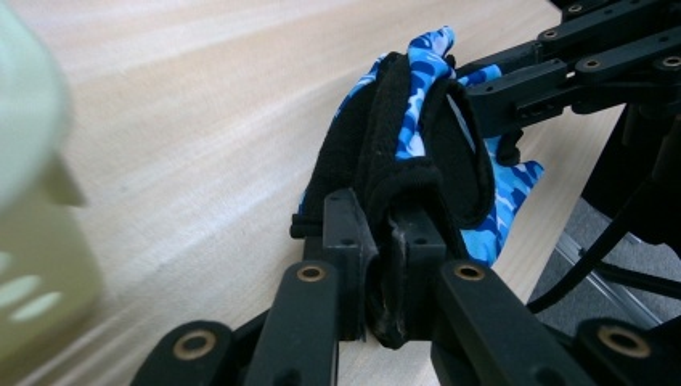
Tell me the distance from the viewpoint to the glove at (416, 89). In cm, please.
9.8

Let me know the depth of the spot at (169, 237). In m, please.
0.118

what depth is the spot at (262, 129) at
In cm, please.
15.5

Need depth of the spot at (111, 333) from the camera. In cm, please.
10.0

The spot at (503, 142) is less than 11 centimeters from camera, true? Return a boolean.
false

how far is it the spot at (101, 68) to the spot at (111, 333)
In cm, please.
10.5

